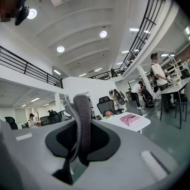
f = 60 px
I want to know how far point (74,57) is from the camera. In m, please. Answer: 5.188 m
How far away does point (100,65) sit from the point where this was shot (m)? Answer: 7.991 m
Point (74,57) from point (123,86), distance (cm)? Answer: 675.5 cm
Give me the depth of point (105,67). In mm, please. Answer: 8626 mm
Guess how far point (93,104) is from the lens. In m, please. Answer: 3.802 m
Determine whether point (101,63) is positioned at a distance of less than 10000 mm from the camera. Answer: Yes
